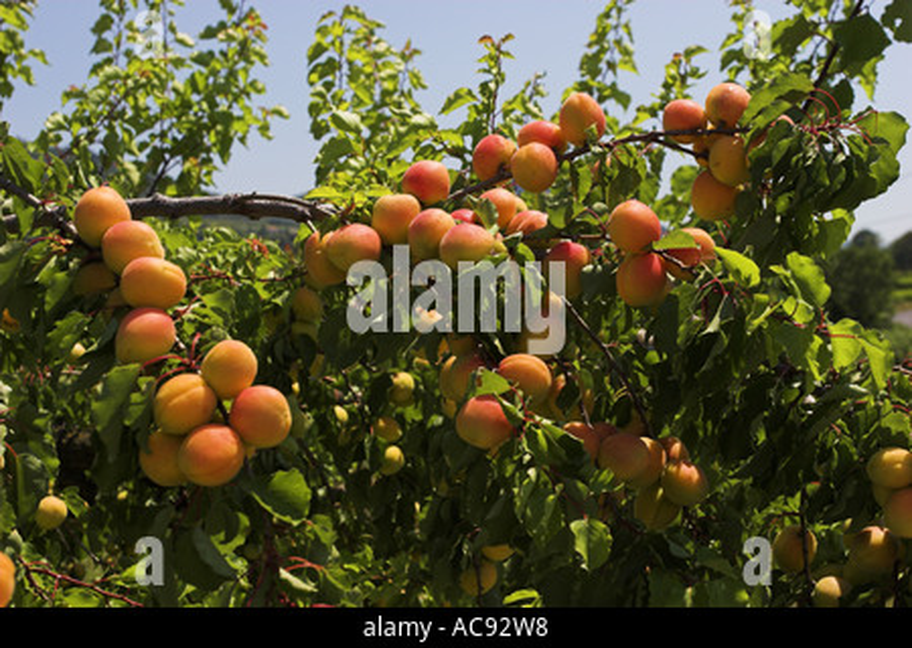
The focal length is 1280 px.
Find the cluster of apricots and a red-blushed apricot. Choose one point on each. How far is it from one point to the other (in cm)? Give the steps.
Cluster of apricots: pixel (207, 424), depth ≈ 94.1 cm
Red-blushed apricot: pixel (211, 454), depth ≈ 91.0 cm
Offset across the image ≈ 2.1 cm
Depth offset = 94.1 − 91.0 = 3.1 cm
Distance = √(offset across the image² + depth offset²) = √(2.1² + 3.1²) = 3.7 cm
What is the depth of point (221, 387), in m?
0.947
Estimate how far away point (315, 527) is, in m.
1.205
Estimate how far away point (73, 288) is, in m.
1.051
